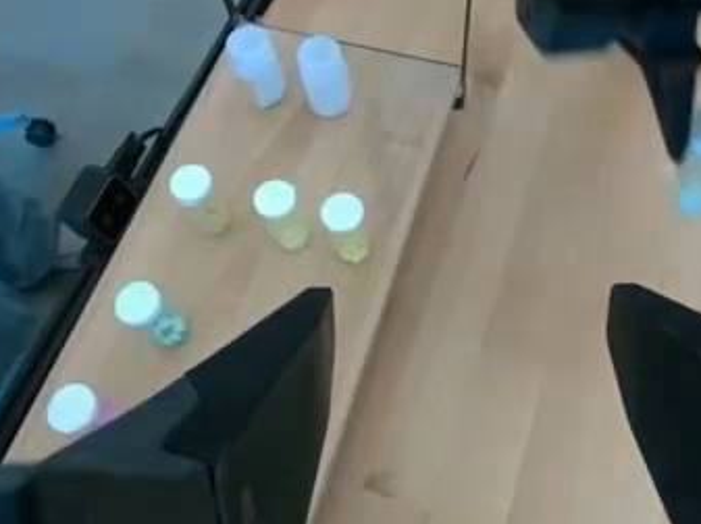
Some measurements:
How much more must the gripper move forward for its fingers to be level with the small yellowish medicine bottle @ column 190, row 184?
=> 308 millimeters
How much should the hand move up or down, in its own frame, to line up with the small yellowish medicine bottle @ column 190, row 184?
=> Down by 84 millimeters
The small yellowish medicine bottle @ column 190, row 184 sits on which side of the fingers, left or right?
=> Left
